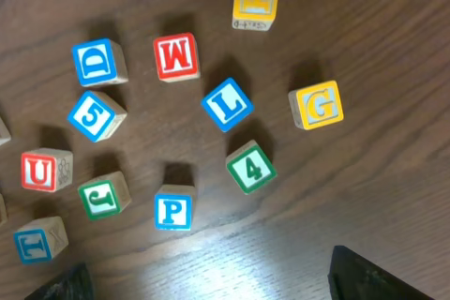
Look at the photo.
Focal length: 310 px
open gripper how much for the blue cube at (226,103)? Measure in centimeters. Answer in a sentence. The blue cube at (226,103) is approximately 3 centimeters in width.
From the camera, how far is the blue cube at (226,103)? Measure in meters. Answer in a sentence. Relative to the camera, the blue cube at (226,103) sits at a depth of 0.23 meters.
